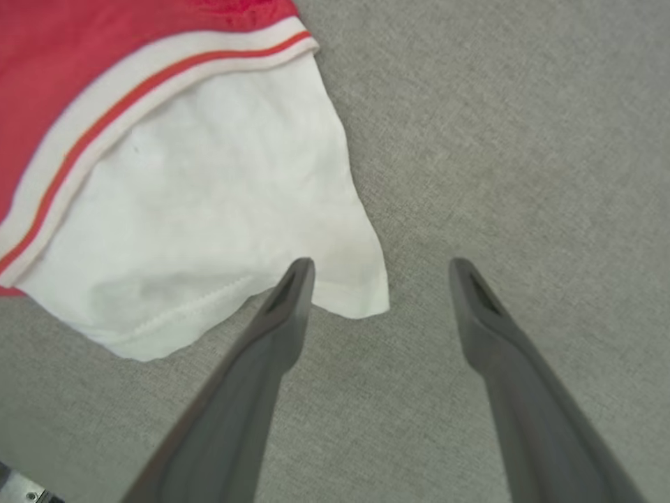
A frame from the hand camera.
### depth from camera for the garment at column 196, row 195
A rough figure will do.
about 126 mm

### If I drew a straight line from the point at column 661, row 372 to the garment at column 196, row 195, how long would it be? A rough figure will do.
about 260 mm

### Guess how far the point at column 13, row 372 is from the lens. A rough figure will do.
about 177 mm

